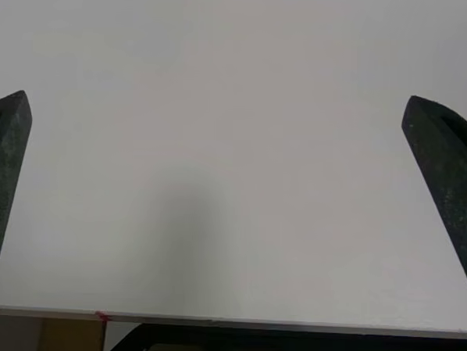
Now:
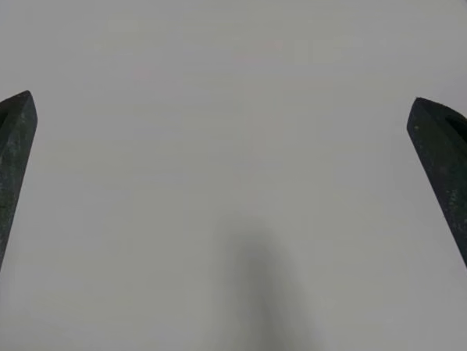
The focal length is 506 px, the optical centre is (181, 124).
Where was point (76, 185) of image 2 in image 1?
[124, 60]
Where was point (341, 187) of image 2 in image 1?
[336, 92]
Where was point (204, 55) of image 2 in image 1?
out of view
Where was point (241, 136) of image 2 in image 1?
[263, 38]
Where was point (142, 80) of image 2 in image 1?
out of view
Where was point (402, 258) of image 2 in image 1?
[369, 152]
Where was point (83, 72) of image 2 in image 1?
out of view
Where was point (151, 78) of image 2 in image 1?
out of view
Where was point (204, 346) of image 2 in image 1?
[215, 192]
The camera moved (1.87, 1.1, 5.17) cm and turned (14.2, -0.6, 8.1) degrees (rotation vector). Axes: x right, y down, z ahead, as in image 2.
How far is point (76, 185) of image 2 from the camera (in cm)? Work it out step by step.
Match in image 1: (124, 60)
Lens distortion: small
Without the rotation = (124, 60) rotated by (-14.2, 0.6, -8.1) degrees = (130, 194)
Parallax in x = 130 − 76 = 54 px
Pixels from centre = 130 − 181 = -51 px
Depth = (focal length × move right − pixels from centre × move ahead) ÷ parallax = (506 × 1.87 − (-51) × 5.17) ÷ 54 = (946.22 − (-263.67)) ÷ 54 = 1209.89 ÷ 54 = 22.4 cm
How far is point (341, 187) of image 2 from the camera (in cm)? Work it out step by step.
Match in image 1: (336, 92)
Lens distortion: small
Without the rotation = (336, 92) rotated by (-14.2, 0.6, -8.1) degrees = (346, 196)
Parallax in y = 196 − 187 = 9 px, too small to triangulate
Depth ≈ 20.7 cm
